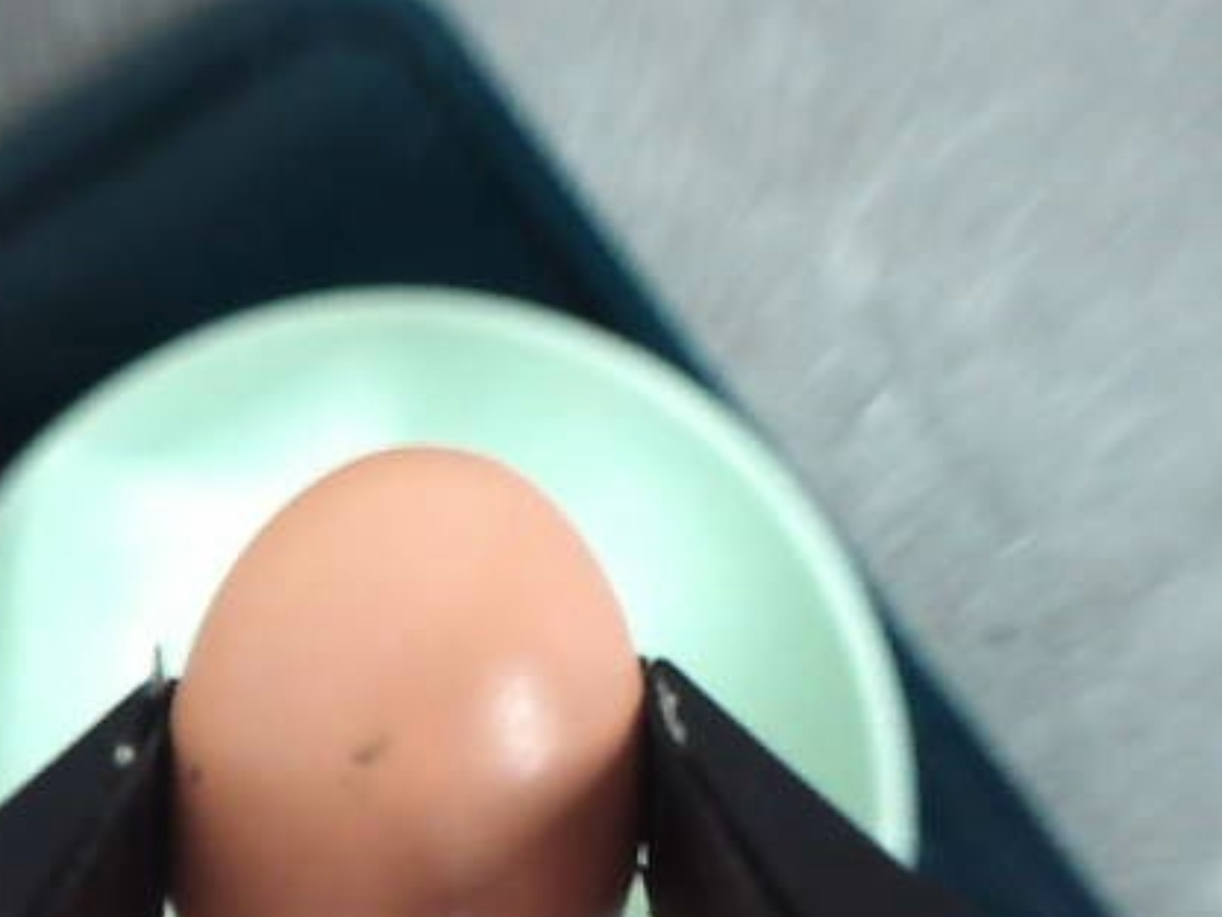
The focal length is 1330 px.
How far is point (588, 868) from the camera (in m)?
0.108
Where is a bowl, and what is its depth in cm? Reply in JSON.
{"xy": [747, 603], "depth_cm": 19.2}
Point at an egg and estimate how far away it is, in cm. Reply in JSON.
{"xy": [406, 768], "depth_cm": 10.3}
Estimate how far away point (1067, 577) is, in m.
0.248
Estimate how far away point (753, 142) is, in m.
0.253
